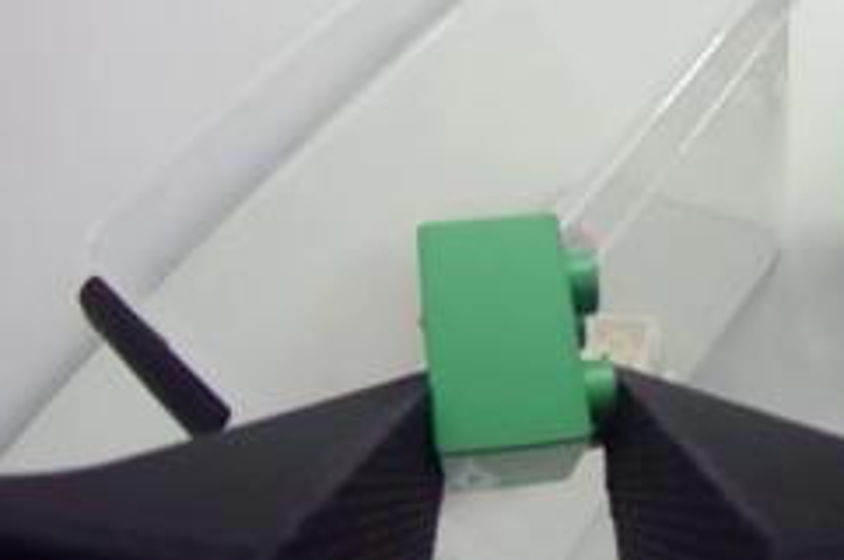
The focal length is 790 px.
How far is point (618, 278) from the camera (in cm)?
25.5
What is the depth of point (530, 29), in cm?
42.6
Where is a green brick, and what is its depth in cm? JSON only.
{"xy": [502, 320], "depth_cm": 10.3}
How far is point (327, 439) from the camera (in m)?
0.07
